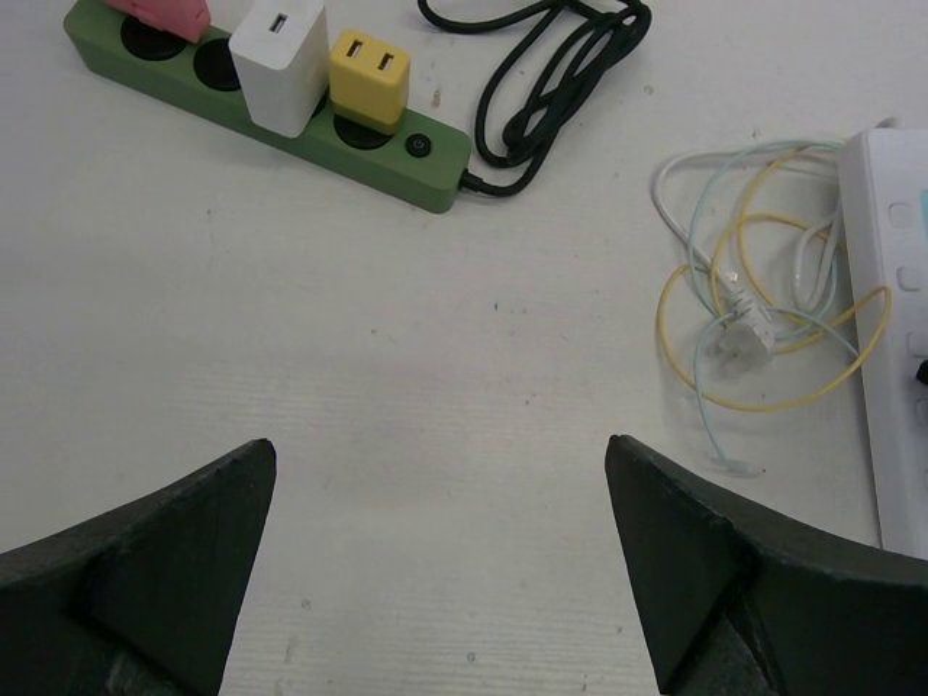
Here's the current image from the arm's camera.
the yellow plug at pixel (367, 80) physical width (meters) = 0.045
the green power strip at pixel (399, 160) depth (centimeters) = 34.0
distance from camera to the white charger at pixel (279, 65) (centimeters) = 27.7
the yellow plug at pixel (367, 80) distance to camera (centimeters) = 30.0
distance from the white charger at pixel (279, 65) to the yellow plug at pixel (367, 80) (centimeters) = 4.6
